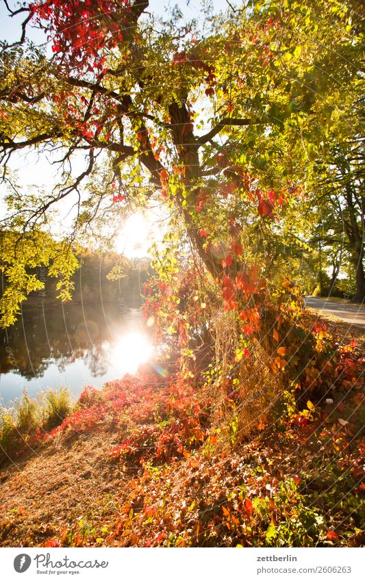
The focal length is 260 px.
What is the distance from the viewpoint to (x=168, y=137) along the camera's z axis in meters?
3.25

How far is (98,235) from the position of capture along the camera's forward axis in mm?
5977

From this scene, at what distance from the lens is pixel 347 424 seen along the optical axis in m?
2.54

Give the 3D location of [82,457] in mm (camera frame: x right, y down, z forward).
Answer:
(-1918, 3206, 4938)

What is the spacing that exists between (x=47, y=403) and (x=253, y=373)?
7.19 metres

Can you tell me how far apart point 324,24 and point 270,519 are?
4512 millimetres

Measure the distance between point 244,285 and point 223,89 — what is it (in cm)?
259

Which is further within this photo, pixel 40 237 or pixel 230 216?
pixel 40 237

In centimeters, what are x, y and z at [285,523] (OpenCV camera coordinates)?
(77, 173, 191)

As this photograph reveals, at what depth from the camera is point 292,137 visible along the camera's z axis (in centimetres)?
293

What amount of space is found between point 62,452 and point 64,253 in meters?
4.24

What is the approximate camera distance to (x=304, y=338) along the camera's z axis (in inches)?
114

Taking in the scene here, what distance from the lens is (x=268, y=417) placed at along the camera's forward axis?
312 cm

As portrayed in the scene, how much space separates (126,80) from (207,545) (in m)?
4.94

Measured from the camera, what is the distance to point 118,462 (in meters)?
4.44

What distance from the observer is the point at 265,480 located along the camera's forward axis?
2.43 m

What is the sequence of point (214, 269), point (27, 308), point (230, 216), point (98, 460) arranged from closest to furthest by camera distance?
point (230, 216) → point (214, 269) → point (98, 460) → point (27, 308)

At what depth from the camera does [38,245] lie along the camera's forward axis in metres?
5.42

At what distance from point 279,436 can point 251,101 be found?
3.30 metres

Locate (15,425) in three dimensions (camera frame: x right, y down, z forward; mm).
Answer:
(-4491, 3626, 6918)

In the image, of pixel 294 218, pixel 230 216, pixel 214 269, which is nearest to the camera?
pixel 230 216

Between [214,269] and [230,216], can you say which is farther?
[214,269]
